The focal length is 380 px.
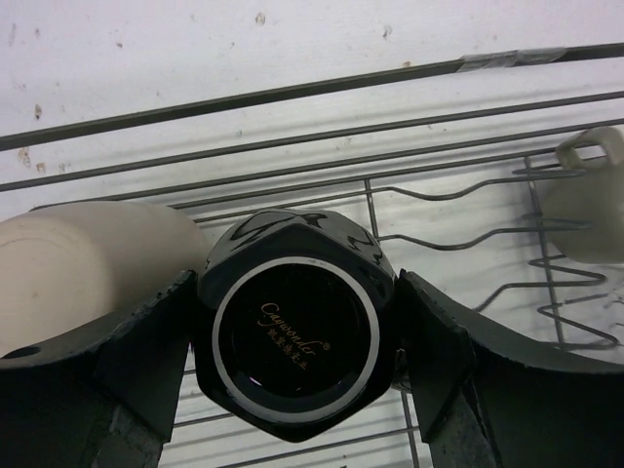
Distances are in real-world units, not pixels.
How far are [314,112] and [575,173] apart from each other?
16.8 centimetres

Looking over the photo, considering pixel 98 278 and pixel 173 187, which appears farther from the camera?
pixel 173 187

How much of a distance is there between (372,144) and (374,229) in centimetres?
6.0

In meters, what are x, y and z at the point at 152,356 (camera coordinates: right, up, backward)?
(-0.049, -0.035, -0.112)

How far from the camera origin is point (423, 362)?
0.12m

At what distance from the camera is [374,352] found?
4.86 inches

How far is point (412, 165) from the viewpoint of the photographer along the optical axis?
268 millimetres

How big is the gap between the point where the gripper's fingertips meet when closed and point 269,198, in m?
0.13

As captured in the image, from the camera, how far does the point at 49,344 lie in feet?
0.28

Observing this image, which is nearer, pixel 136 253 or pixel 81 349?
pixel 81 349

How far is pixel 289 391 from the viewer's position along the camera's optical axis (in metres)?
0.12

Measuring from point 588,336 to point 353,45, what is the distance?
0.873 ft

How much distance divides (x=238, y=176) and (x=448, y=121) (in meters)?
0.15

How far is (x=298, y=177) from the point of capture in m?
0.26

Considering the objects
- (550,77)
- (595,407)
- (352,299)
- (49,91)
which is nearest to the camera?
(595,407)

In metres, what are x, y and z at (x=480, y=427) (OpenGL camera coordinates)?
(0.031, -0.037, -0.073)

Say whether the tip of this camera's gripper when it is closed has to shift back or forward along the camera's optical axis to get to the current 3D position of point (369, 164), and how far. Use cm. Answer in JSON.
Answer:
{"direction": "forward", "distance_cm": 11.8}

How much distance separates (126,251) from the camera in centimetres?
13.8

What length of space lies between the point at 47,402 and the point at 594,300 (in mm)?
319

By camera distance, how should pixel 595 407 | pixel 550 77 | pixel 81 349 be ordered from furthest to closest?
pixel 550 77 > pixel 81 349 > pixel 595 407

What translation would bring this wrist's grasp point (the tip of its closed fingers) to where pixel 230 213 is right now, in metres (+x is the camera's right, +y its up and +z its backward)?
(-0.051, 0.041, -0.109)

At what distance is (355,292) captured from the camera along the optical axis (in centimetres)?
12.2

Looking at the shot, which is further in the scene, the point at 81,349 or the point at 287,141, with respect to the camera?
the point at 287,141

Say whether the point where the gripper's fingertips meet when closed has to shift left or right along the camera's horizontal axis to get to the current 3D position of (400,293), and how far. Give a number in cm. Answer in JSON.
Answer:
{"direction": "right", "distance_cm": 3.8}

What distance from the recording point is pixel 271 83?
0.26 metres

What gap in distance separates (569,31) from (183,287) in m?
0.33

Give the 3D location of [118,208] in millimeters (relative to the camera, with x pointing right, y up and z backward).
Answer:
(-85, 12, -162)
